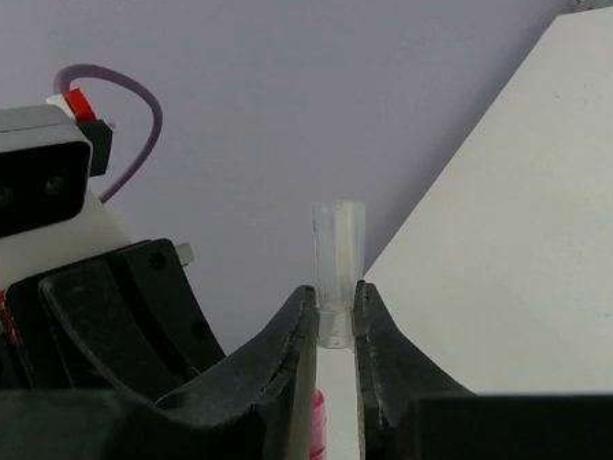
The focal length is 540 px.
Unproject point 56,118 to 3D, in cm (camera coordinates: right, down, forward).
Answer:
(-9.1, -4.1, 20.6)

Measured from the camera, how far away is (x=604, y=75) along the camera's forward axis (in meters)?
0.537

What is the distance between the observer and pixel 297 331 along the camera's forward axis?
4.24 inches

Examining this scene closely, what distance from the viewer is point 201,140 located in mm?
696

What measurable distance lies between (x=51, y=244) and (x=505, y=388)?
1.131 feet

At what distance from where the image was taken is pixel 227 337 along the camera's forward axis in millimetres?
767

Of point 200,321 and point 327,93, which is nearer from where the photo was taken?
point 200,321

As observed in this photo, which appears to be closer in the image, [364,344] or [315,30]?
[364,344]

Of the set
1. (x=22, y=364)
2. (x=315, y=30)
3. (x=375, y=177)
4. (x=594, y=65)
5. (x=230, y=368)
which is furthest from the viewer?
(x=375, y=177)

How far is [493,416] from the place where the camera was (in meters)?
0.034

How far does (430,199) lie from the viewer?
0.709 m

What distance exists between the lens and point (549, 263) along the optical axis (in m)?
0.451

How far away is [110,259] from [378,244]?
58.1 centimetres

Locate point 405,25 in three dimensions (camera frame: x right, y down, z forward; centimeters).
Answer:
(13.0, -26.9, 69.9)

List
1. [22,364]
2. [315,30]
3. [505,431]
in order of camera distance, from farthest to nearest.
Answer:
[315,30]
[22,364]
[505,431]

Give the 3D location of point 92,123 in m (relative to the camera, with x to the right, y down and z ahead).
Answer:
(-0.081, -0.040, 0.213)

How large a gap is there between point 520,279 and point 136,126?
1.578ft

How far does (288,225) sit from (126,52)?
11.38 inches

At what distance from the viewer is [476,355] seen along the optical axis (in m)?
0.463

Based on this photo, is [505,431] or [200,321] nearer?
[505,431]

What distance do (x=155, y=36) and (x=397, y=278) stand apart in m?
0.409

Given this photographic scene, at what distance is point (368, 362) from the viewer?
0.092m

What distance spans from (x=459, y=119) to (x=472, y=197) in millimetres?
173
